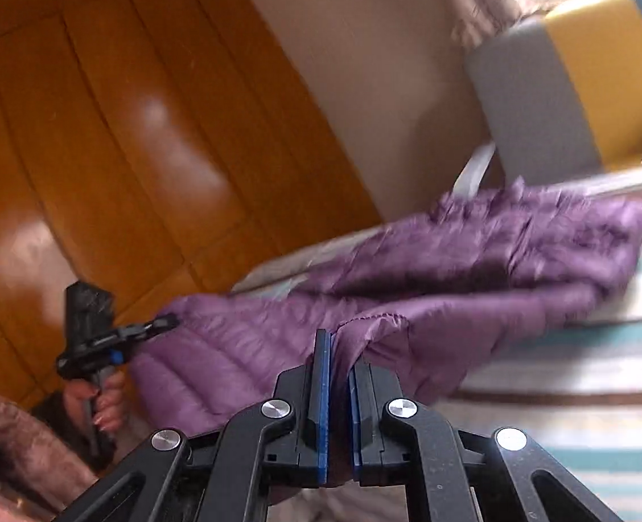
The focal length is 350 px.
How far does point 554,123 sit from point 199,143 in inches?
55.56

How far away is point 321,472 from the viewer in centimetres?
6.8

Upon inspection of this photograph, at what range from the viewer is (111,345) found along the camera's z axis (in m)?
0.32

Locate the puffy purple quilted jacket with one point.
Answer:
(450,272)

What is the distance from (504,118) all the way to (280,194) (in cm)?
104.6

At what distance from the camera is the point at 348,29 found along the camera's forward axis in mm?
1501

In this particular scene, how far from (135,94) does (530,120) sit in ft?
5.14

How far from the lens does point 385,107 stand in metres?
1.66

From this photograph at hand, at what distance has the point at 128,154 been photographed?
47.15 inches

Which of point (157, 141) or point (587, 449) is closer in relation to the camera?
point (587, 449)

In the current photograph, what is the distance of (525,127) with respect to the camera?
1.02m

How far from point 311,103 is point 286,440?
200.7 cm

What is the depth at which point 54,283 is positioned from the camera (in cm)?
98.3

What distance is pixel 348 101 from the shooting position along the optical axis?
1.77m

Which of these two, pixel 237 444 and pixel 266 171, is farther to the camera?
pixel 266 171

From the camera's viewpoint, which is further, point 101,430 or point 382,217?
point 382,217

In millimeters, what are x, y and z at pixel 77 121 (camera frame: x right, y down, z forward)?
(-976, -544, 1059)

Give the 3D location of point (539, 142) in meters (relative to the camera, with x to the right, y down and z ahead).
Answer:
(0.764, -0.417, 1.003)
